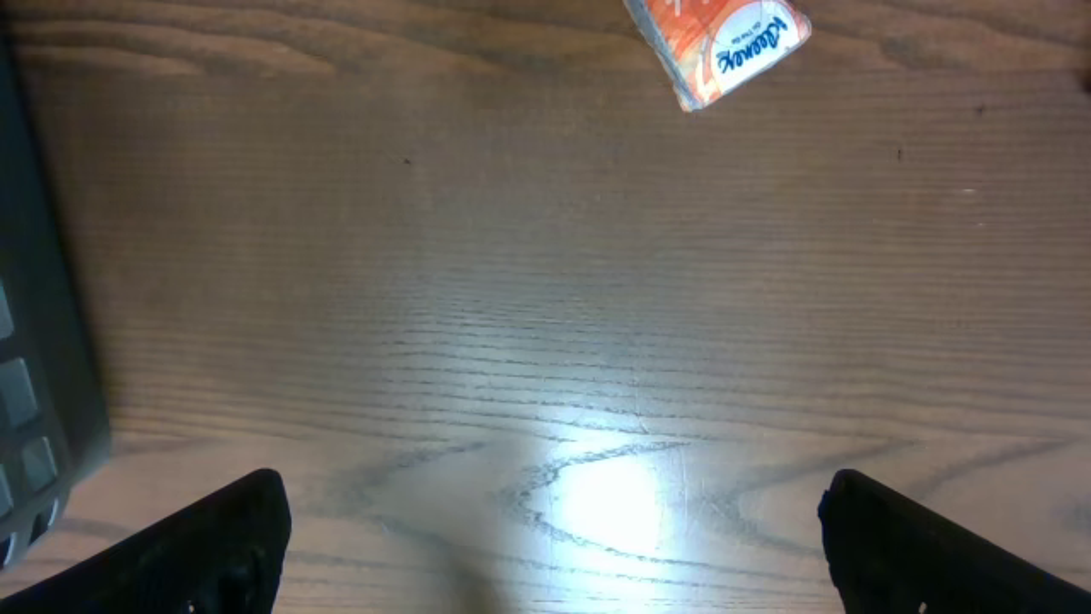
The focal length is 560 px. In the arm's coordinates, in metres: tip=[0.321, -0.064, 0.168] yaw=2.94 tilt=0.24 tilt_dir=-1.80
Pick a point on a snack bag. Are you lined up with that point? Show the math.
Snack bag: at (718, 40)
Where the gripper would land: (545, 297)
Gap right in the picture ≈ 0.065 m
Gap up in the picture ≈ 0.109 m
Picture right, in the arm's axes = (cos(yaw), sin(yaw)) = (cos(2.94), sin(2.94)) = (-0.980, 0.200)
Picture up, in the arm's axes = (-sin(yaw), cos(yaw)) = (-0.200, -0.980)
Move = gap right · picture right + gap up · picture up = 0.065 · (-0.980, 0.200) + 0.109 · (-0.200, -0.980) = (-0.086, -0.094) m
Target = tip + move = (0.321, -0.064) + (-0.086, -0.094) = (0.235, -0.158) m
Length of the move = √((-0.086)² + (-0.094)²) = 0.127 m
Lined up (within 0.02 m)? 0.127 ≥ 0.02, so no
